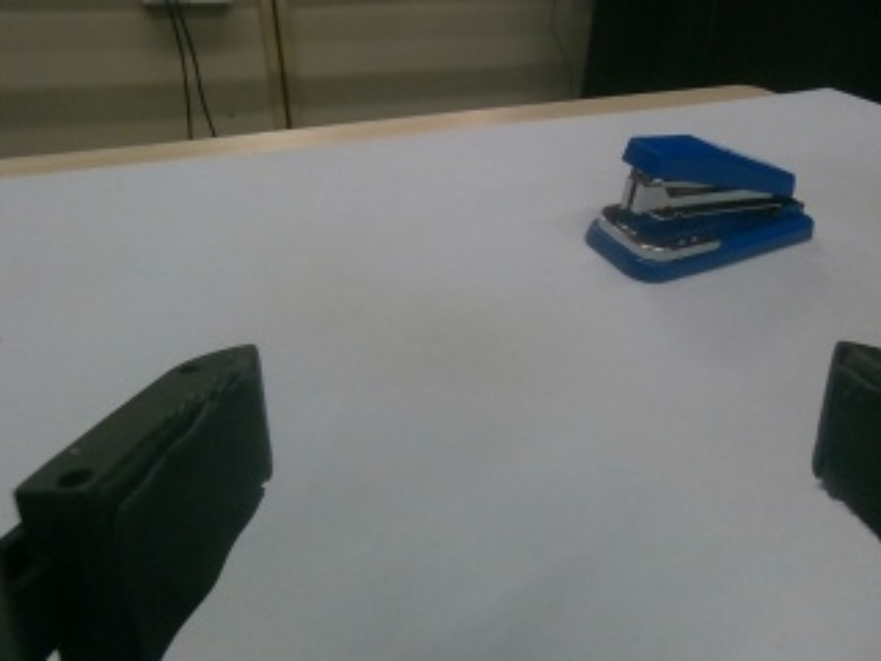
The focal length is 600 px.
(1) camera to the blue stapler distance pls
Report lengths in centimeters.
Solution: 30.9
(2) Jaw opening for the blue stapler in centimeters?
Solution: 6.6
